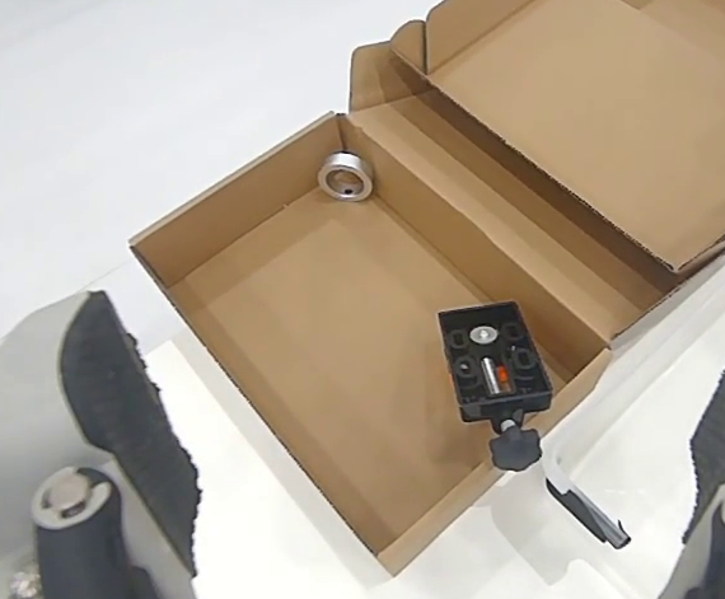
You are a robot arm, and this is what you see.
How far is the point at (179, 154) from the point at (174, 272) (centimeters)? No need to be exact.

101 cm

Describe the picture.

An open cardboard box on a white surface holds a metal ring and a black part with a knob, with gripper fingers visible at the edges.

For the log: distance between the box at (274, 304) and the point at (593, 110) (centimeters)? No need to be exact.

32 cm

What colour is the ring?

The ring is silver.

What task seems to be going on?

Packing or unpacking parts.

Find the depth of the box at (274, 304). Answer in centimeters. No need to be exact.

52 cm

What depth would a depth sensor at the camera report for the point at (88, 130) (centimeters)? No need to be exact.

153 cm

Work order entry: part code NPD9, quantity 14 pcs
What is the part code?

The part code is NPD9.

